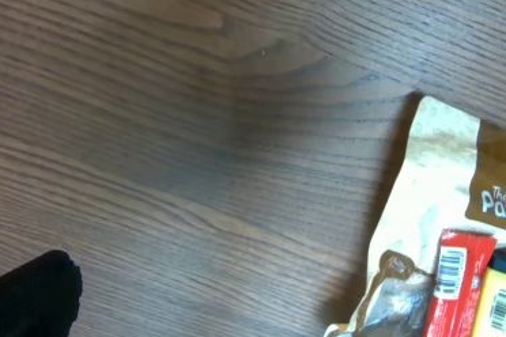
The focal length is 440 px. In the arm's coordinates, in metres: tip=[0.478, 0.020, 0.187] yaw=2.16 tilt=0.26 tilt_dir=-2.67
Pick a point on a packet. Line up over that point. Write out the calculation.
Packet: at (487, 182)
Going straight down, the gripper lands at: (293, 114)
Gap right in the picture ~ 0.115 m
Gap up in the picture ~ -0.035 m
Picture right, in the arm's axes = (cos(yaw), sin(yaw)) = (cos(2.16), sin(2.16)) = (-0.556, 0.831)
Picture up, in the arm's axes = (-sin(yaw), cos(yaw)) = (-0.831, -0.556)
Move = gap right * picture right + gap up * picture up = 0.115 * (-0.556, 0.831) + (-0.035) * (-0.831, -0.556) = (-0.035, 0.115) m
New position = tip + move = (0.478, 0.020) + (-0.035, 0.115) = (0.443, 0.135) m
Distance to move = sqrt((-0.035)**2 + 0.115**2) = 0.120 m
Already lined up (within 0.02 m)? 0.120 >= 0.02, so no
